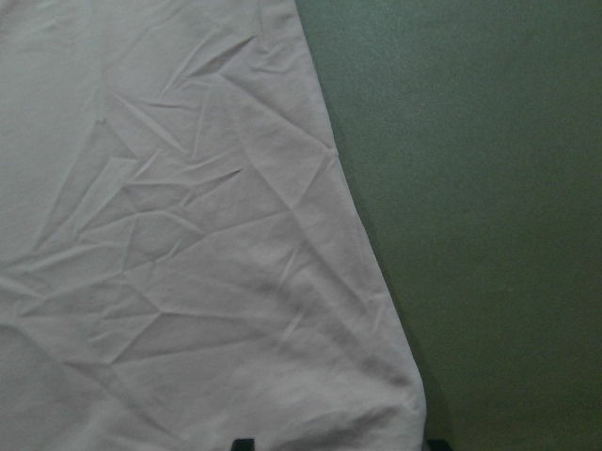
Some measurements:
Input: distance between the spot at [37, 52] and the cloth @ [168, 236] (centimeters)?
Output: In the real scene, the spot at [37, 52] and the cloth @ [168, 236] are separated by 14.0 cm, point to point.
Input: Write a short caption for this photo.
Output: Wrinkled cloth on a dark green surface
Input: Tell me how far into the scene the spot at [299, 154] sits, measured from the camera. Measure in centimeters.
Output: From the lens, the spot at [299, 154] is about 21.4 cm away.
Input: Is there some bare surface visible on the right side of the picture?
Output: Yes, the right side shows a bare surface.
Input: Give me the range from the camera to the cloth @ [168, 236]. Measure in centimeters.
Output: The depth at the cloth @ [168, 236] is 21.2 cm.
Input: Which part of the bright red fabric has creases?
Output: The creased fabric is pale grey or white, not bright red.
